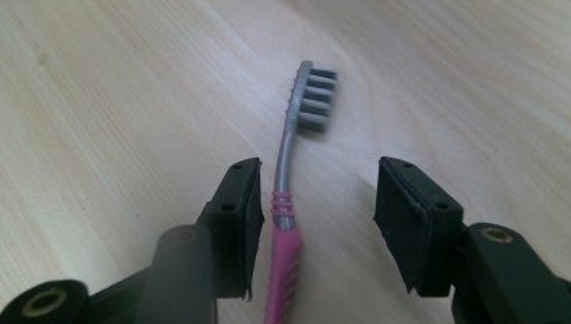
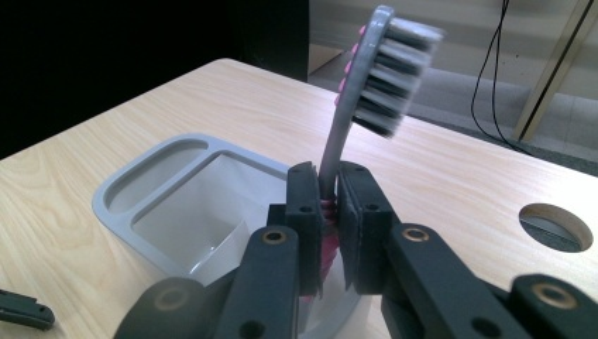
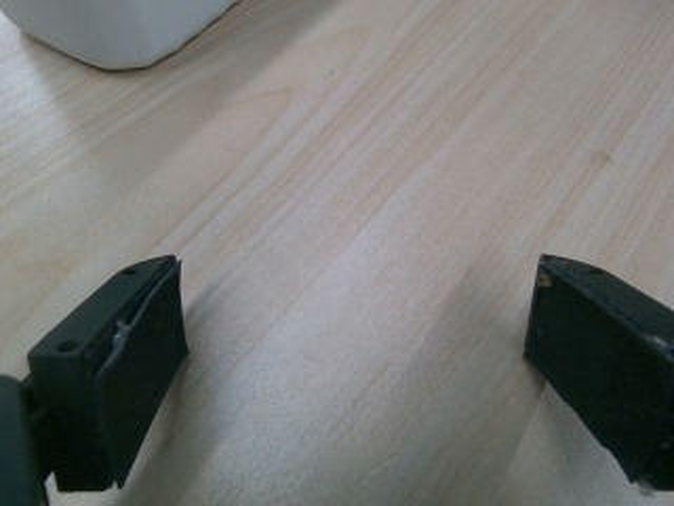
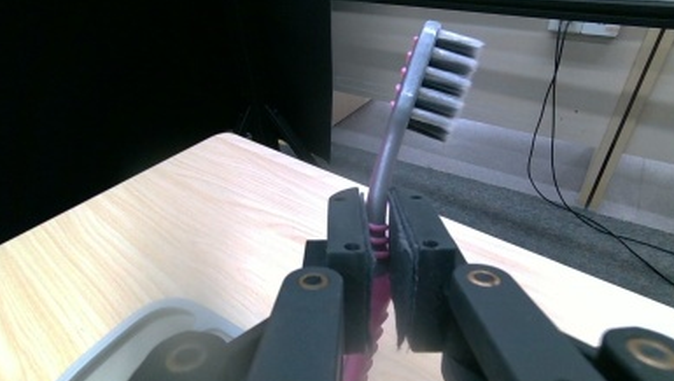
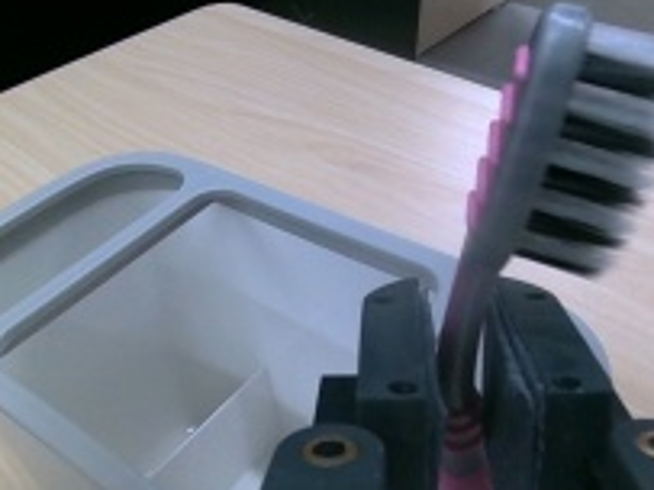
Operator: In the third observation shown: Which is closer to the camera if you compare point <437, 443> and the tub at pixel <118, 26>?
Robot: point <437, 443>
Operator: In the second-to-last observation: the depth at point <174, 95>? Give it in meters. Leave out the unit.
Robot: 1.166
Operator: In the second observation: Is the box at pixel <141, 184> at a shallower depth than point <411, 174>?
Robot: yes
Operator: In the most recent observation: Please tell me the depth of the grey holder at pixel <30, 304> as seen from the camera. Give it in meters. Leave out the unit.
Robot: 0.157
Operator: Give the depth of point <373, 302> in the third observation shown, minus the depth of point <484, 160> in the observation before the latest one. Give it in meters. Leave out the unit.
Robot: -1.531
